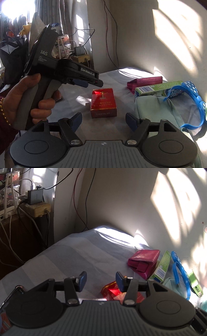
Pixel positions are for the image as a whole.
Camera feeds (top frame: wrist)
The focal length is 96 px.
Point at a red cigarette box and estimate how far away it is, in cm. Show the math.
Pixel: (103, 103)
Edge pixels: (90, 104), (115, 102)
Size in pixels = sqrt((115 - 90)^2 + (104 - 102)^2) = 25 px
Actual size ≈ 5.4 cm
Depth = focal length * actual size / size in pixels = 96 * 5.4 / 25 = 20.7 cm
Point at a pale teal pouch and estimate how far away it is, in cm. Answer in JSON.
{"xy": [159, 112], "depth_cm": 16.6}
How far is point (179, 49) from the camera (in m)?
0.23
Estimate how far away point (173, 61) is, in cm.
27.8
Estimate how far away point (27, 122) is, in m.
0.11
